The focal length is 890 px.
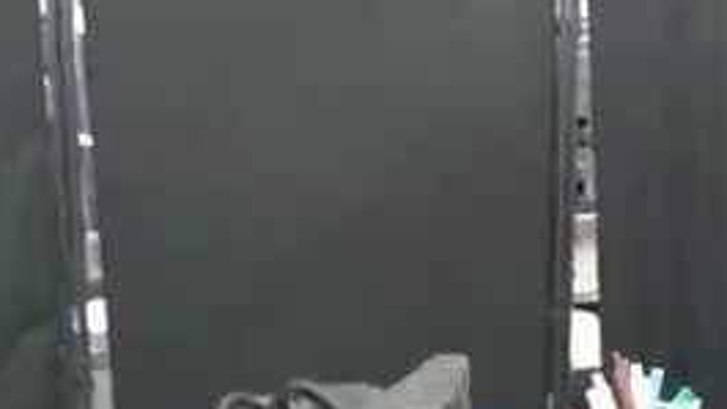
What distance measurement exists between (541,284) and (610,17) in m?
0.544

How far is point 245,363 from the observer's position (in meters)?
1.679

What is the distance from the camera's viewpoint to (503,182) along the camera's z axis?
1709mm

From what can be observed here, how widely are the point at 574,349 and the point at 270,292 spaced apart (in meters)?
0.602

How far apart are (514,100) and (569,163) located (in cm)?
16.1

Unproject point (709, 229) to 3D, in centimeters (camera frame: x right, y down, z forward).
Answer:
(70.8, 4.9, 174.3)

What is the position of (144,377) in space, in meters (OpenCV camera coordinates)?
(-0.368, 0.301, 1.658)

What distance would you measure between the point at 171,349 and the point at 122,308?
0.354 feet

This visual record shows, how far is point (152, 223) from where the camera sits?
1.643 metres

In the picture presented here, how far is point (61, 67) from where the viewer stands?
158.3cm

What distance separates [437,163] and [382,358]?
381mm

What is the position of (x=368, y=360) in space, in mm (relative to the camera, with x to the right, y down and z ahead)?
(16, 293, 1705)

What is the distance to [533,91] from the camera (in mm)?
1704

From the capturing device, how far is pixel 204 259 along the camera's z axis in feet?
5.445

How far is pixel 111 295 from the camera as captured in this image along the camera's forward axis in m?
1.642

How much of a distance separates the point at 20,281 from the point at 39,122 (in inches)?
10.40

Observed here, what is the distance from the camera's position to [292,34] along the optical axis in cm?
164.9

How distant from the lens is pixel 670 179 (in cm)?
173.7
